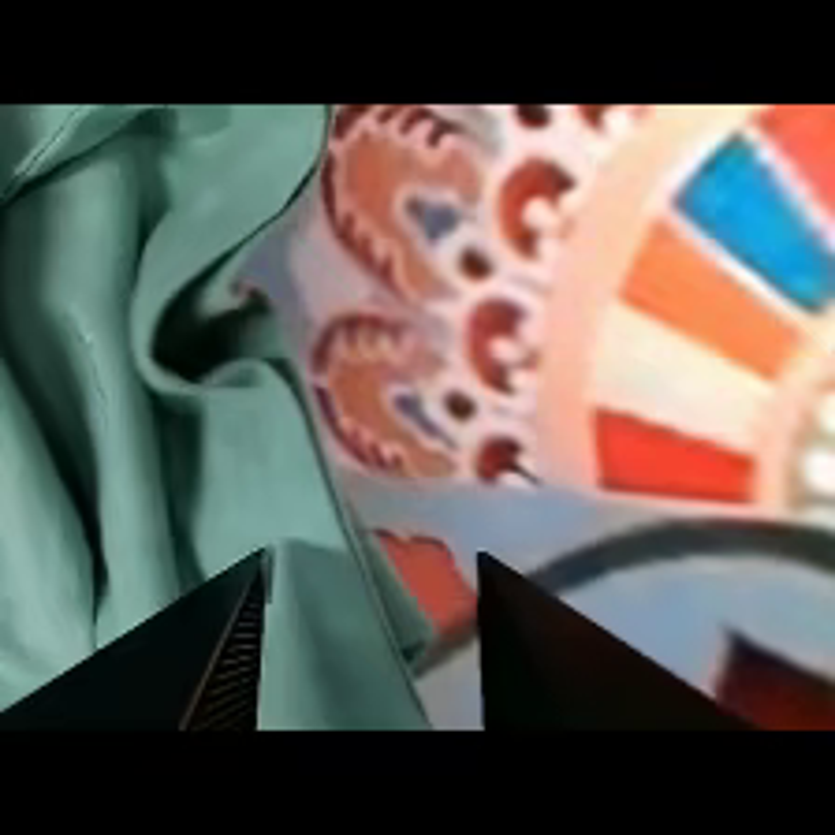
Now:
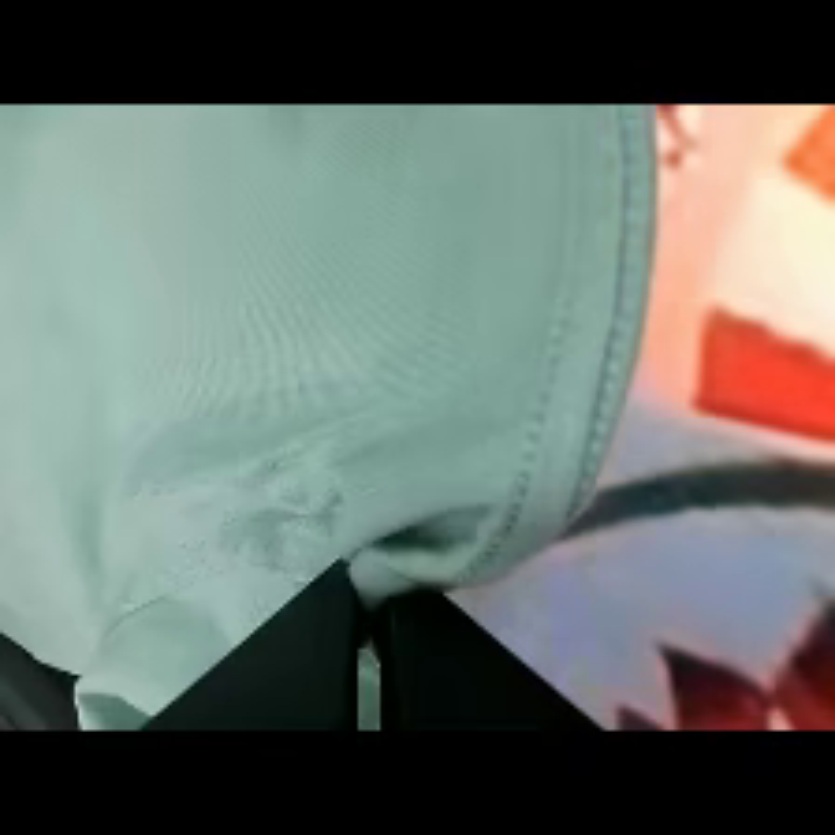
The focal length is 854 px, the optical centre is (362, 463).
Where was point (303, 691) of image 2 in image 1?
on the gripper
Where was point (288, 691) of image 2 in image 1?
on the gripper
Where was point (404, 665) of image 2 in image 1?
on the gripper
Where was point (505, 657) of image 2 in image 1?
on the gripper
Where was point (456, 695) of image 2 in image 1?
on the gripper
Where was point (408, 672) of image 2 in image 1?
on the gripper
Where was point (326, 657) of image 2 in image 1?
on the gripper
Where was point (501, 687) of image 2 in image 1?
on the gripper
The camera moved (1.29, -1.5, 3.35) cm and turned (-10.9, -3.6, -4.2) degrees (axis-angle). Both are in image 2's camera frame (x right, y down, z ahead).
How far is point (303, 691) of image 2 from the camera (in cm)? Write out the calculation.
Same point in image 1: it moves with the camera, so can't triangulate
Estimated depth ~ 10.8 cm
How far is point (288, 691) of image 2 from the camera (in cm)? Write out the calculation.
Same point in image 1: it moves with the camera, so can't triangulate
Estimated depth ~ 10.8 cm
